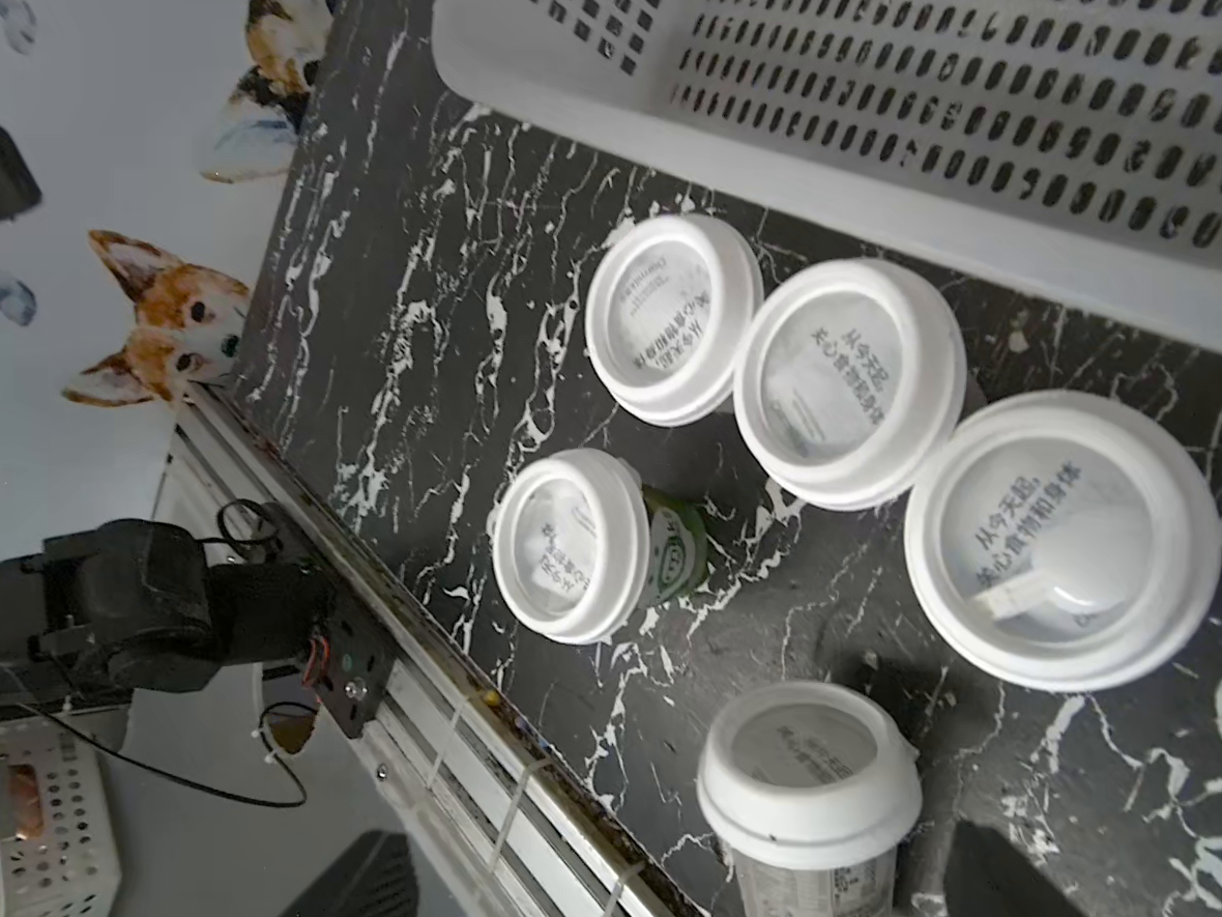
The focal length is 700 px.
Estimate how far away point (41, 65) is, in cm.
52.6
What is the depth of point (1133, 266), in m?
0.146
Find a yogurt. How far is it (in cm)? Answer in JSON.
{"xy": [597, 547], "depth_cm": 25.6}
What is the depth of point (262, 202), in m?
0.660
